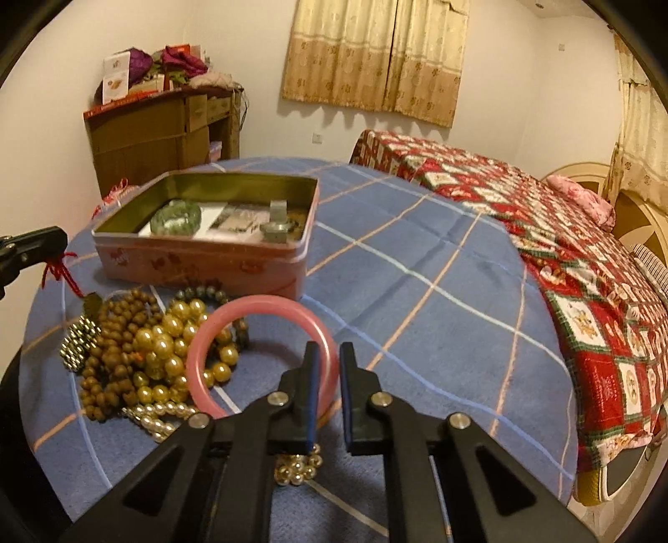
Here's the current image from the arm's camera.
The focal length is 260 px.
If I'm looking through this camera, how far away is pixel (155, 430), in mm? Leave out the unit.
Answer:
94
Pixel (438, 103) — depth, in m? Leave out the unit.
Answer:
1.660
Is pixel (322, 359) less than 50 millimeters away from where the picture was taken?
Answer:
no
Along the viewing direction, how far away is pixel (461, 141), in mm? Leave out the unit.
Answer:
1940
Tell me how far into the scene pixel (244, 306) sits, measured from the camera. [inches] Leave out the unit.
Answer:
5.3
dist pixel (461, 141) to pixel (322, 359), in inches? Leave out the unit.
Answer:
104.7
